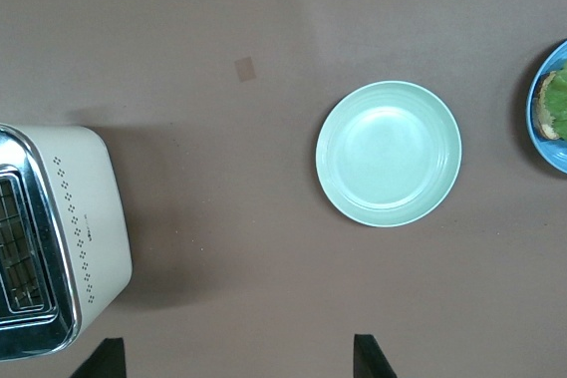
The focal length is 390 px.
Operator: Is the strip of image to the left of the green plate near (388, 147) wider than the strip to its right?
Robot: yes
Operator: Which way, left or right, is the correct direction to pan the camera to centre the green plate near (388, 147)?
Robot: right
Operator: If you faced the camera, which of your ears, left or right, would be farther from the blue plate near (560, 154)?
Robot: right
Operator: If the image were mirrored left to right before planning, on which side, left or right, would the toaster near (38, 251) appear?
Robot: right
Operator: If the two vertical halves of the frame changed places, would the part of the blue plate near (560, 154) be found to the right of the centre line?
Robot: no
